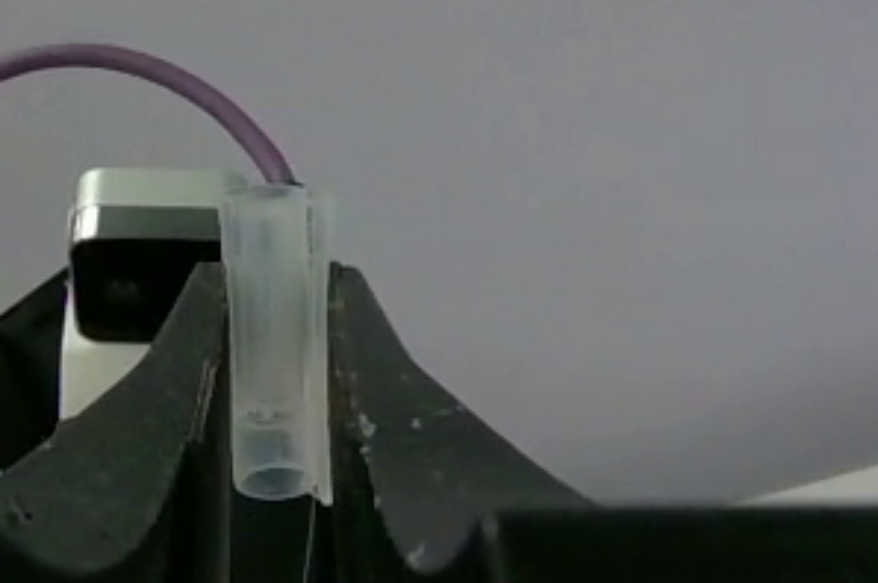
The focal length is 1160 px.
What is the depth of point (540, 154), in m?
0.701
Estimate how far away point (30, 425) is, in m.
0.339
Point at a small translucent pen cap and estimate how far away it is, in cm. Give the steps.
Location: (275, 228)
Edges: (275, 184), (275, 499)
Size in pixels = 499 − 184 = 315 px
True size ≈ 4.0 cm
Distance = focal length × true size ÷ size in pixels = 1160 × 4.0 ÷ 315 = 14.7 cm
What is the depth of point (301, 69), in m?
0.692
